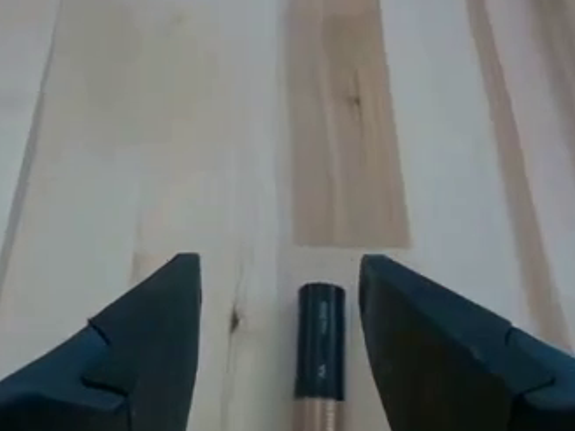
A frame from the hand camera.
Distance of point x=139, y=156 from the lens (cm)? Round it.
Answer:
20 centimeters
From the camera's viewpoint, is point x=58, y=249 closer in than point x=549, y=83? (Y/N)
Answer:
Y
I want to know how far point x=447, y=223 is from the camera. Use cm. Round it.
Answer:
19 centimeters
